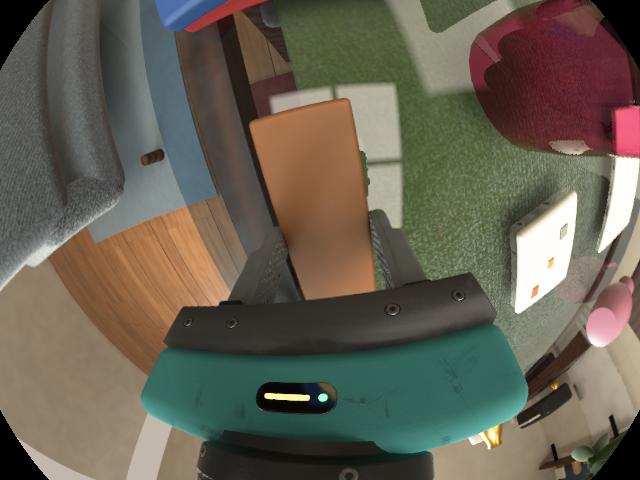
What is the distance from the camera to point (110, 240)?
1199mm

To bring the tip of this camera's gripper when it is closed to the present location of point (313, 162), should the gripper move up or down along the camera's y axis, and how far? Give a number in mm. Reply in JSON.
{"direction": "up", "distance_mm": 38}

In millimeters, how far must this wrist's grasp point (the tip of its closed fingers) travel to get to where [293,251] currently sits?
28

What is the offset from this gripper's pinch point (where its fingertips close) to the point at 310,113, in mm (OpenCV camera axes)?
(-10, -63, -47)

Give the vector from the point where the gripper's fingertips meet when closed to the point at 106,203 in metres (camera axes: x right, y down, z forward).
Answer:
(-0.823, -0.133, 0.390)

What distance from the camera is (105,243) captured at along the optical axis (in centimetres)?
122.1

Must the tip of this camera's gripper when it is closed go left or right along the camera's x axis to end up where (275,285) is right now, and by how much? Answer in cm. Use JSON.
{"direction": "left", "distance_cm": 3.1}

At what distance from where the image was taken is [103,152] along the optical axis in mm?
490

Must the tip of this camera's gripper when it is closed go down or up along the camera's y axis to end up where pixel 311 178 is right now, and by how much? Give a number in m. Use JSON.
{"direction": "up", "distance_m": 0.030}

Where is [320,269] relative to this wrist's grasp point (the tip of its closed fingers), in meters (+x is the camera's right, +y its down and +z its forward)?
(-0.005, 0.029, 0.008)

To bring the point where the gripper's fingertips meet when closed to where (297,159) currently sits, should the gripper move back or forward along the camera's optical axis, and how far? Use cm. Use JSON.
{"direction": "back", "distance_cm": 3.3}

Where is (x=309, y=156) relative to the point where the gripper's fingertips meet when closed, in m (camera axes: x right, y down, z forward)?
(-0.011, -0.041, -0.034)

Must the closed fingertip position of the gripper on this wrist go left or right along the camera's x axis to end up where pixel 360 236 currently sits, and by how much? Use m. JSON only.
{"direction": "right", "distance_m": 0.022}

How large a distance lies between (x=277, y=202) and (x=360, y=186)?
0.052 m

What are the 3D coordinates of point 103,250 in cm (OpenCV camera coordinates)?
(-193.6, 9.4, 126.4)

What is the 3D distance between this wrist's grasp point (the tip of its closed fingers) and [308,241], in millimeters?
16

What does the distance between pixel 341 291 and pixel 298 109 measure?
0.134 m

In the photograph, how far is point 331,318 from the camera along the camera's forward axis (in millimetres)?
59

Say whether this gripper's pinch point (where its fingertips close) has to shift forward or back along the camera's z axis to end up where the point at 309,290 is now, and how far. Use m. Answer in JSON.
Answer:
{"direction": "forward", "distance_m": 0.019}

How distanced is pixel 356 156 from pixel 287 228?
64 millimetres
